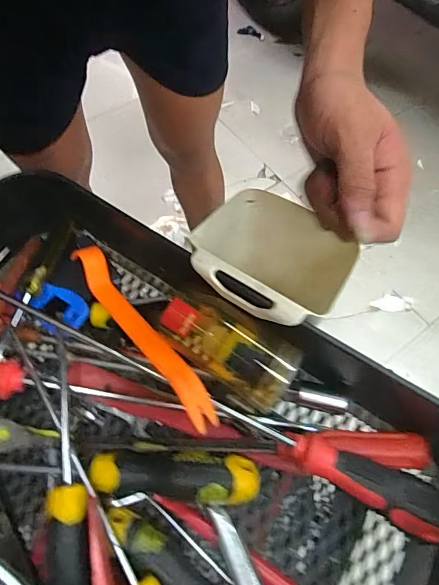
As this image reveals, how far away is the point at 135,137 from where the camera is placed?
55.29 inches

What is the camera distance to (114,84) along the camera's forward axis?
1336 mm

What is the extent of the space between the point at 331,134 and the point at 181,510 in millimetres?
271

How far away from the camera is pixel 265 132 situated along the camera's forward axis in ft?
4.858

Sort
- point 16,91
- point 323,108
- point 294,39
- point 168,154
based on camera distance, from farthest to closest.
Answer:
point 294,39 → point 168,154 → point 16,91 → point 323,108

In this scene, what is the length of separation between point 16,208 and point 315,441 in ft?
1.072

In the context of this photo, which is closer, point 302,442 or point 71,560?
point 71,560

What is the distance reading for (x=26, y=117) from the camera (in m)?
0.536

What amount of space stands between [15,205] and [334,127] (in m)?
0.302

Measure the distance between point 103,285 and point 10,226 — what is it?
114 millimetres

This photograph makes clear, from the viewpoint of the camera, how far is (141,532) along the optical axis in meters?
0.290

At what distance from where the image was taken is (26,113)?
1.749 ft

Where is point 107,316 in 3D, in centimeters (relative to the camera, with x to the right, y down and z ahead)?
(-9.4, 1.7, 35.8)

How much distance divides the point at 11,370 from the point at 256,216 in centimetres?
23.2

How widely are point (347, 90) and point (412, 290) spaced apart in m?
1.126

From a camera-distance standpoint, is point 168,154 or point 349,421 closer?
point 349,421

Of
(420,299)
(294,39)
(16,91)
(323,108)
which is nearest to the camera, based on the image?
(323,108)

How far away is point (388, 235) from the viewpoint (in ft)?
0.879

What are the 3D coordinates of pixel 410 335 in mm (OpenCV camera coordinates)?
(499, 104, 1134)

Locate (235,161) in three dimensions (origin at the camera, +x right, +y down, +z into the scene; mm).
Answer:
(52, -438, 1352)

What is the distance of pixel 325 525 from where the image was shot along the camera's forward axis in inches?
18.67

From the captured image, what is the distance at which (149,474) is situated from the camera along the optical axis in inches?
12.08

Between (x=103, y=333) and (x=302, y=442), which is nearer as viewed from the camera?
(x=302, y=442)
